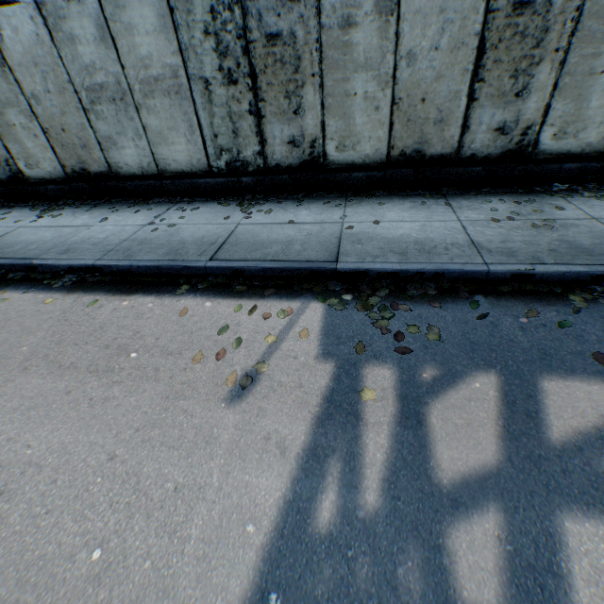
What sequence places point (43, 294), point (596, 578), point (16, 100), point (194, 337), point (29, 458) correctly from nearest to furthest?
1. point (596, 578)
2. point (29, 458)
3. point (194, 337)
4. point (43, 294)
5. point (16, 100)

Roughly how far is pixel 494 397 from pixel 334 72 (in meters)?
5.48

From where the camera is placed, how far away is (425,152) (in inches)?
222

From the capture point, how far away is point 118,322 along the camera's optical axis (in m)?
3.75

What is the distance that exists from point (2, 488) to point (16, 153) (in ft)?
26.5

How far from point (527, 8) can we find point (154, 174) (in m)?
7.10

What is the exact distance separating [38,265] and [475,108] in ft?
25.2

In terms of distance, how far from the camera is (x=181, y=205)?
260 inches

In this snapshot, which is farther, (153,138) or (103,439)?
(153,138)

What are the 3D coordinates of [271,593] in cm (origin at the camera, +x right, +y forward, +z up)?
(-17, 167, -161)

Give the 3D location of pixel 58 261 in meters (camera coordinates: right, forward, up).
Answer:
(-3.88, 4.82, 0.64)

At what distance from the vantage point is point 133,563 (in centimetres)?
182

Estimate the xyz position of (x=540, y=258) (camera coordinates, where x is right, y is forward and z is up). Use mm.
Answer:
(2957, 3748, 545)

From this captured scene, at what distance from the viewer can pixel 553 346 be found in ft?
9.43

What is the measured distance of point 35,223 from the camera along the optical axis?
646 centimetres

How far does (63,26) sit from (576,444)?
9156mm

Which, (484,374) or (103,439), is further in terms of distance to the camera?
(484,374)

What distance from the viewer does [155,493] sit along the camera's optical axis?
2.13 metres

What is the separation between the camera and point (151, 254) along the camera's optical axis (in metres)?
4.76

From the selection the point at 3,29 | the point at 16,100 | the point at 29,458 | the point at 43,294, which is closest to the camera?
the point at 29,458

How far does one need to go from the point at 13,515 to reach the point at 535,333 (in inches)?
181

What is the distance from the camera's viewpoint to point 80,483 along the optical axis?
222 centimetres
